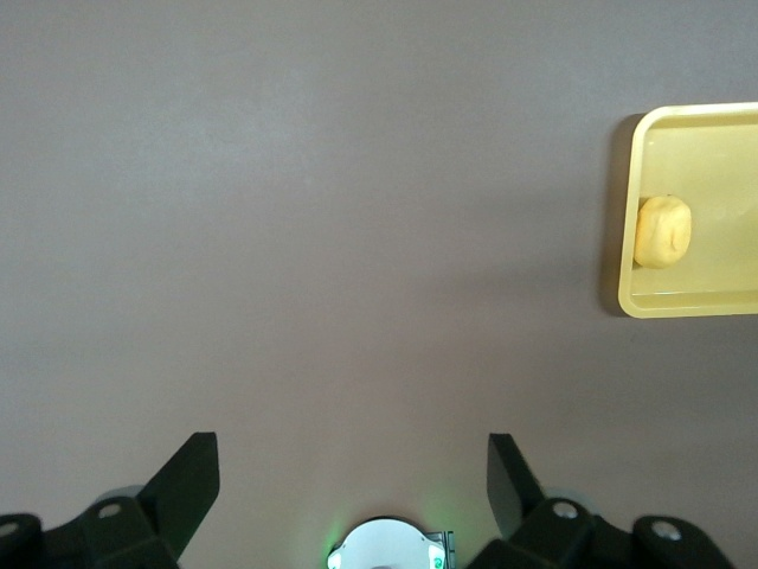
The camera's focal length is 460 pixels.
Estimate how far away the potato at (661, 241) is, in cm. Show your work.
Physical size ≈ 8.8 cm
Edges: (659, 268), (667, 196)
Size in the image = √((667 − 659)² + (268 − 196)²) = 72 px
Distance = focal length × physical size ÷ size in the image = 460 × 8.8 ÷ 72 = 56.2 cm
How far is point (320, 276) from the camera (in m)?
0.616
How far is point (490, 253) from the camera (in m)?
0.605
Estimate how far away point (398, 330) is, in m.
0.633
